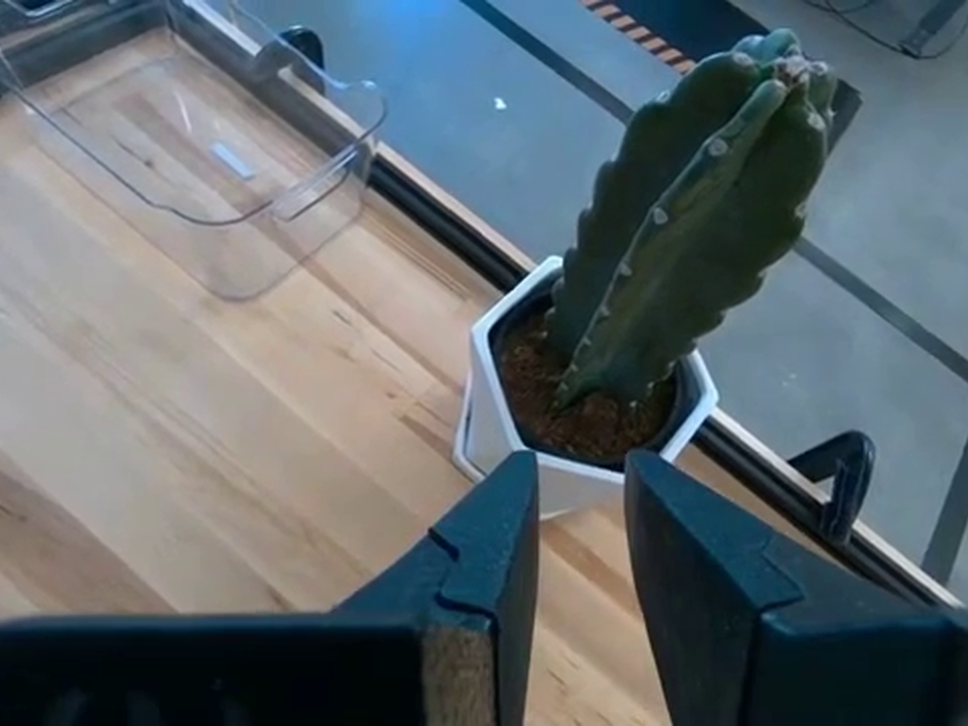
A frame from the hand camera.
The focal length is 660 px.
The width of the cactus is 0.068 m.
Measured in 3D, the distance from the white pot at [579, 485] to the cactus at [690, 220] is 0.183 m.
